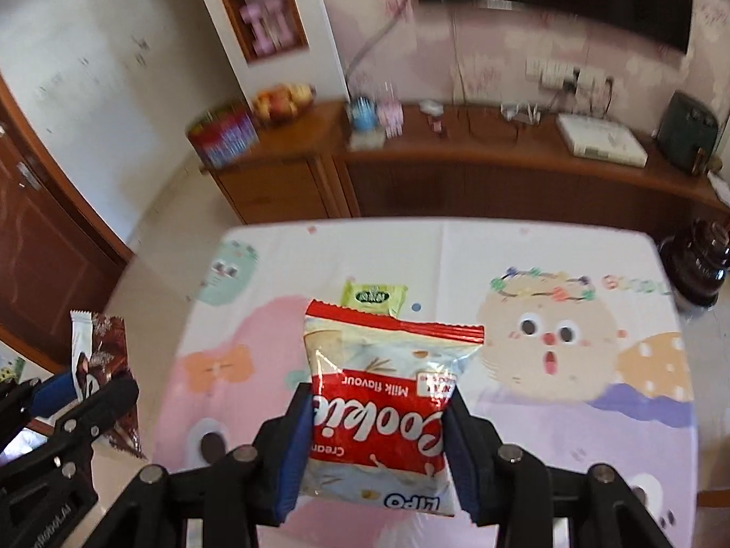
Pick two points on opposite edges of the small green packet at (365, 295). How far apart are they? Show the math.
Actual size ~ 7.2 cm
Edge pixels: (342, 292), (403, 302)
Size in pixels = sqrt((403 - 342)**2 + (302 - 292)**2) = 62 px
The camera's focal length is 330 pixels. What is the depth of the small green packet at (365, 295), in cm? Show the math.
Depth = focal length * actual size / size in pixels = 330 * 7.2 / 62 = 38.3 cm
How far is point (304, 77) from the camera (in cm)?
106.4
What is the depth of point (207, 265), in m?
1.447
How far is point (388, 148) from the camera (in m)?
1.045
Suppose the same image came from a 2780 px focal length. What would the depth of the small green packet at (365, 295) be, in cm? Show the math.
Depth = focal length * actual size / size in pixels = 2780 * 7.2 / 62 = 322.8 cm
